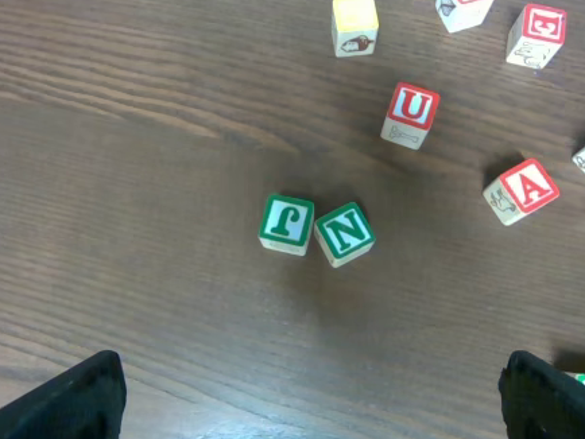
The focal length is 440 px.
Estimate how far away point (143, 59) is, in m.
0.343
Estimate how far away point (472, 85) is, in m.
0.334
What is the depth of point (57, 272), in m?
0.299
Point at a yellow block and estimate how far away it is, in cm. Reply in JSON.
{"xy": [355, 12], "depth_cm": 31.6}
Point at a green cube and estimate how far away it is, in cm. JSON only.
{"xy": [347, 237], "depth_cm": 27.2}
